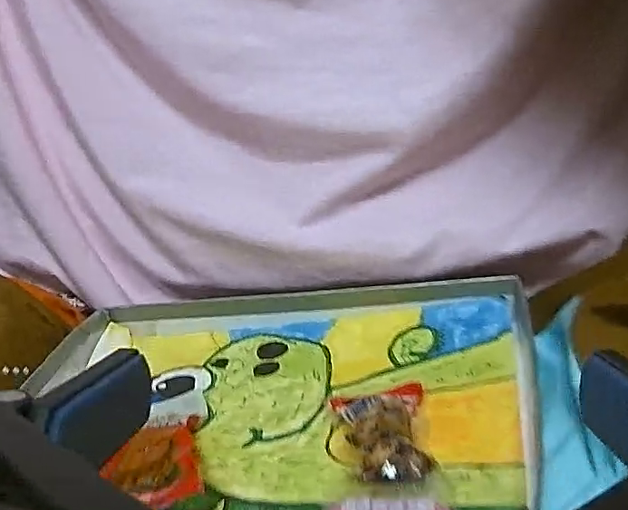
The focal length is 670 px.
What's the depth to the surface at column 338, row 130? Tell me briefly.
52.4 cm.
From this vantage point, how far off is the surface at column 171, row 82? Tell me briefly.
Close to 56.6 cm.
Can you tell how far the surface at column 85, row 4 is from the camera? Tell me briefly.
The surface at column 85, row 4 sits about 58.4 cm away.
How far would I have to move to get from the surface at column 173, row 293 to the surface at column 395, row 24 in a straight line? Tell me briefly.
Roughly 29.6 cm in a straight line.
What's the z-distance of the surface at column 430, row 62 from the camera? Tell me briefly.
I'd estimate 51.5 cm.
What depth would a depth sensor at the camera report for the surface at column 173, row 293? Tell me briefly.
Roughly 57.4 cm.
